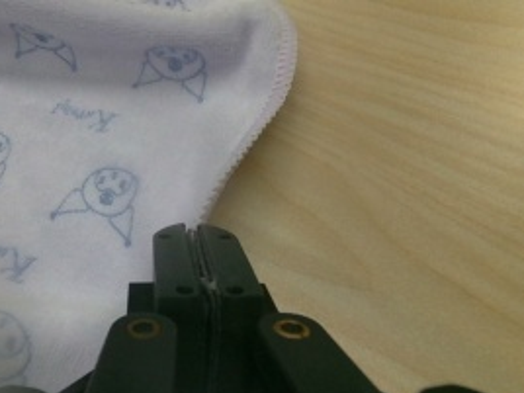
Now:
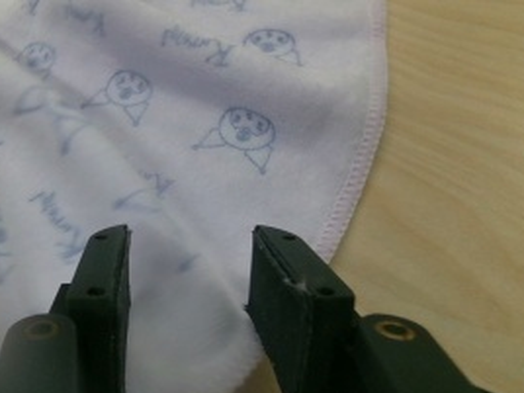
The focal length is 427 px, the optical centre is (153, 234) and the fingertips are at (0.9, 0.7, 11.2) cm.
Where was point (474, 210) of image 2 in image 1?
[343, 175]
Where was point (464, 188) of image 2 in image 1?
[336, 155]
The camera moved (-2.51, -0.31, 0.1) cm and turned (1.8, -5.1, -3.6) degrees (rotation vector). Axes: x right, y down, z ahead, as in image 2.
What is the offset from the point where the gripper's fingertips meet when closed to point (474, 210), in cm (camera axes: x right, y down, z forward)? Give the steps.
Match in image 1: (343, 175)
Lens distortion: small
Without the rotation = (343, 175) rotated by (-1.8, 5.1, 3.6) degrees = (393, 200)
Shift in x = 393 - 474 = -81 px
Pixels from centre = 393 - 153 = 240 px
Depth = (focal length * move right - pixels from centre * move ahead) / shift = (427 * (-2.51) - 240 * 0.1) / (-81) = (-1071.77 - 24) / (-81) = -1095.77 / (-81) = 13.5 cm
Right of the camera ≈ 10.3 cm
Down from the camera ≈ -0.8 cm
From the fingertips = (right, down, depth) - fingertips = (10.3, -0.8, 13.5) - (0.9, 0.7, 11.2) = (9.4, -1.5, 2.3) cm
Is that point where the fingertips would close? no
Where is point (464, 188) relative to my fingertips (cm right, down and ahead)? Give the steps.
Match in image 1: (336, 155)
Lens distortion: small
Without the rotation = (336, 155) rotated by (-1.8, 5.1, 3.6) degrees = (386, 179)
Shift in x = 386 - 464 = -78 px
Pixels from centre = 386 - 153 = 233 px
Depth = (focal length * move right - pixels from centre * move ahead) / shift = (427 * (-2.51) - 233 * 0.1) / (-78) = (-1071.77 - 23.3) / (-78) = -1095.07 / (-78) = 14.0 cm
Right of the camera = (x - centre x) * depth / focal length = (464 - 153) * 14.0 / 427 = 10.2 cm
Down from the camera = (y - centre y) * depth / focal length = (188 - 234) * 14.0 / 427 = -1.5 cm
From the fingertips = (right, down, depth) - fingertips = (10.2, -1.5, 14.0) - (0.9, 0.7, 11.2) = (9.3, -2.2, 2.8) cm
Is that point where the fingertips would close? no
